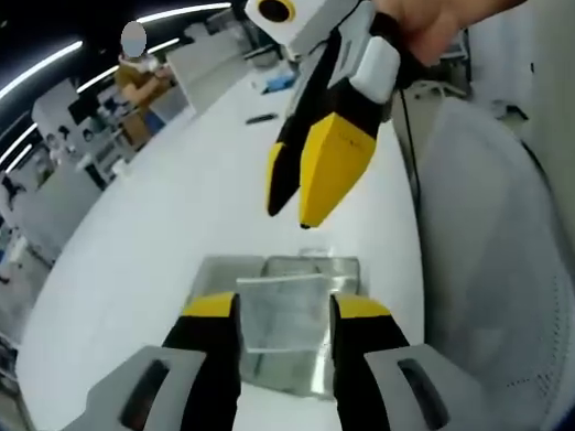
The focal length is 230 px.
**Do you think the white desk @ <161, 236> or the person @ <144, 76> is closer to the camera?**
the white desk

**Tell me how far into the scene the point at <404, 324> sits, measured from the camera.**
22.6 centimetres

**The point at <438, 221> — depth?**
27.3 centimetres

**Is the point at <99, 240> or is the point at <216, 129> the farther one from the camera?**
the point at <216, 129>

**The point at <234, 211> is it farther from camera than the point at <463, 219>?**
yes

**the depth at the point at <245, 116>?**
80.3 centimetres

**Give the 3D distance separating the white desk @ <161, 236> and the point at <245, 116>.**
54.5 centimetres

